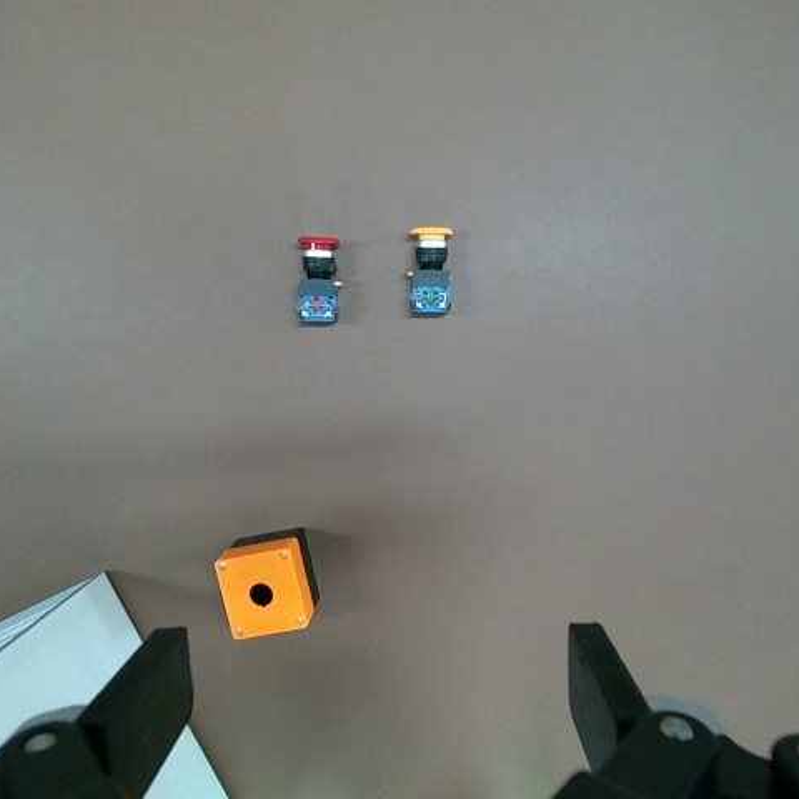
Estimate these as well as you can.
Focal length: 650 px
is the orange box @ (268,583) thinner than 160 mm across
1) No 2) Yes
2) Yes
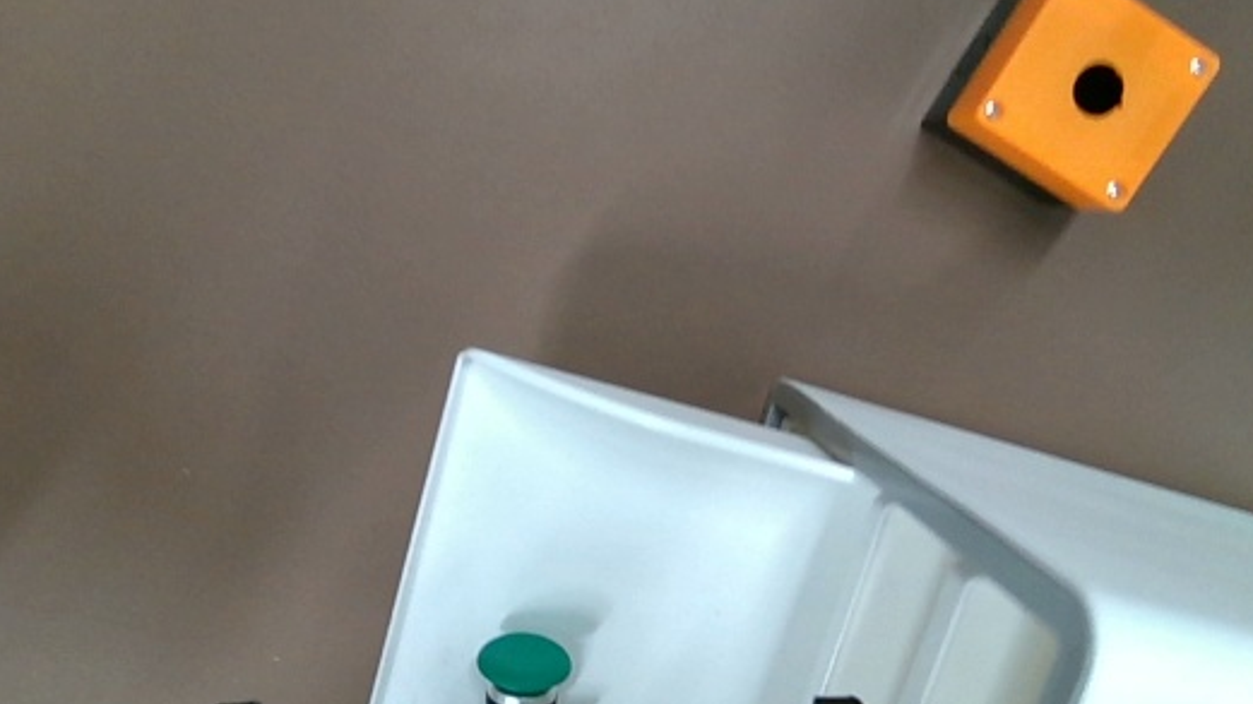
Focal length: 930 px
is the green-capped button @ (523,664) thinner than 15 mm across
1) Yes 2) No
2) No
